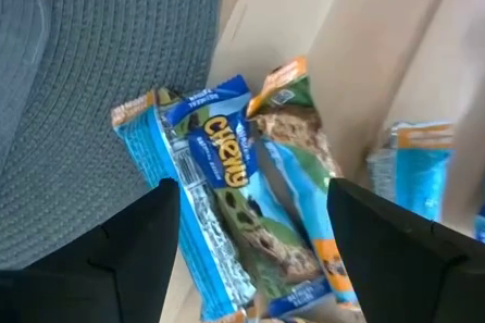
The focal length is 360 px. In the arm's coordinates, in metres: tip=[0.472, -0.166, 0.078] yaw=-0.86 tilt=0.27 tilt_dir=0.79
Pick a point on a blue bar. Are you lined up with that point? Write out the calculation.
Blue bar: pixel (221, 199)
Where the gripper would land: (254, 165)
Offset right in the picture ≈ -0.016 m
Offset up in the picture ≈ -0.018 m
Picture right, in the arm's axes = (cos(yaw), sin(yaw)) = (cos(-0.86), sin(-0.86)) = (0.652, -0.758)
Picture up, in the arm's axes = (-sin(yaw), cos(yaw)) = (0.758, 0.652)
Move = offset right * picture right + offset up * picture up = -0.016 * (0.652, -0.758) + (-0.018) * (0.758, 0.652) = (-0.024, 0.000) m
Goal = tip + move = (0.472, -0.166) + (-0.024, 0.000) = (0.448, -0.166) m
Distance to move = sqrt((-0.024)^2 + 0.000^2) = 0.024 m
Lined up (within 0.02 m)? 0.024 >= 0.02, so no
